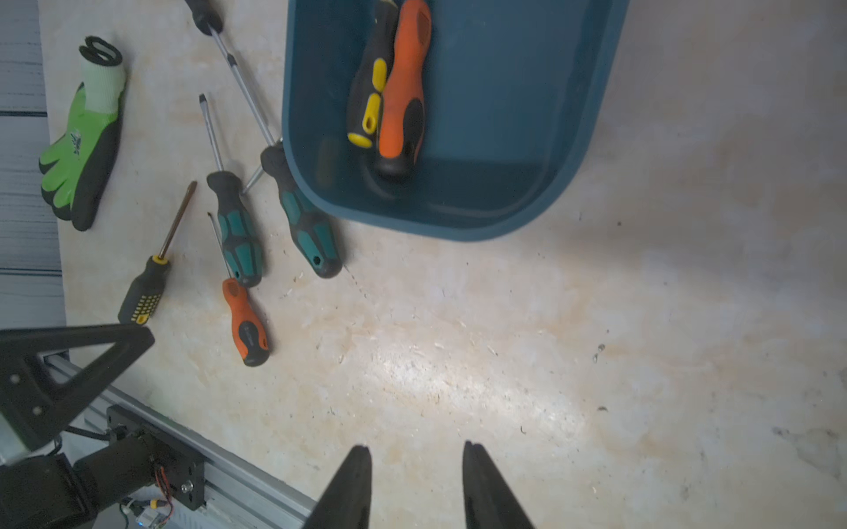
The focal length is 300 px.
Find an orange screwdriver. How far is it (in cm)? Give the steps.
Position in the image: (248, 329)
Edges: (224, 259), (259, 365)
Apparent span = √((259 - 224)² + (365 - 259)²) = 112 px
Real span ≈ 11.1 cm
Distance = focal length × real span / apparent span = 300 × 11.1 / 112 = 29.7 cm
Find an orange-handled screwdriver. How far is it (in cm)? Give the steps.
Position in the image: (401, 133)
Edges: (385, 87), (422, 90)
Apparent span = √((422 - 385)² + (90 - 87)²) = 37 px
Real span ≈ 2.4 cm
Distance = focal length × real span / apparent span = 300 × 2.4 / 37 = 19.5 cm
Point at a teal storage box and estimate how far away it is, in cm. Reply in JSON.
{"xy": [519, 59], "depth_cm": 17.8}
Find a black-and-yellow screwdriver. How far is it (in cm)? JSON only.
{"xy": [145, 291], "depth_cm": 33.4}
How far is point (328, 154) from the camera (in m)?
0.197
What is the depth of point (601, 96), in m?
0.115
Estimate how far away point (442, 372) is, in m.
0.224
